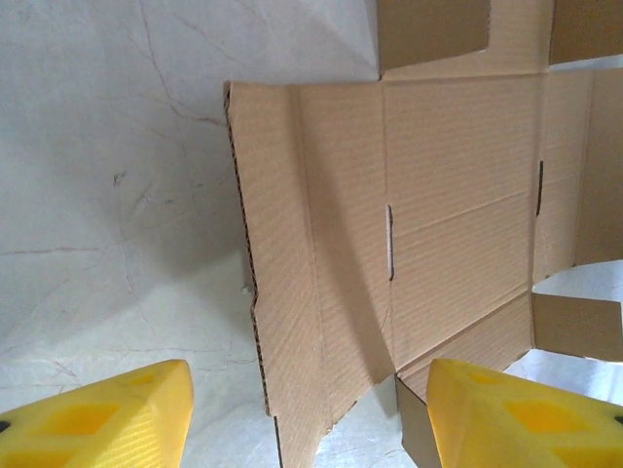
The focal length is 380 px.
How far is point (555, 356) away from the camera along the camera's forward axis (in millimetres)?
342

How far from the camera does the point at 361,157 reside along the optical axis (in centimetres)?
16.8

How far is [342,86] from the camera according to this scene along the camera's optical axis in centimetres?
15.5

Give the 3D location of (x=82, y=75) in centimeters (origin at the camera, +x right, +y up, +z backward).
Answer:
(-6.2, 4.4, -10.5)

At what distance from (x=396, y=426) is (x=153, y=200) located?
0.19 metres

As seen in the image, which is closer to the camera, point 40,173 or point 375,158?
point 40,173

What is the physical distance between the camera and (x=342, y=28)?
0.15m

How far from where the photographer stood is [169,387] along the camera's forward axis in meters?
0.08

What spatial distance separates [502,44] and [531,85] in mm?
41

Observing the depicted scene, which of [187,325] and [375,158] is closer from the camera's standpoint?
[187,325]

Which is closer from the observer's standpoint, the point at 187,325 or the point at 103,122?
the point at 103,122

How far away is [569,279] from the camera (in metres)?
0.33

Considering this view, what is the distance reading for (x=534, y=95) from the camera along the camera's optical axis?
0.24 metres

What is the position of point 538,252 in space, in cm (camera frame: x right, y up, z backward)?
(17.3, -1.2, -28.2)

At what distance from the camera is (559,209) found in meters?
0.29

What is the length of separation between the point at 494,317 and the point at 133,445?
257 mm

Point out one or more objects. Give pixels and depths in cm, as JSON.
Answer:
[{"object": "cardboard", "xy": [419, 215], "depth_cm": 19.7}]

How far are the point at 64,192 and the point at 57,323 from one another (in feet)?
0.13
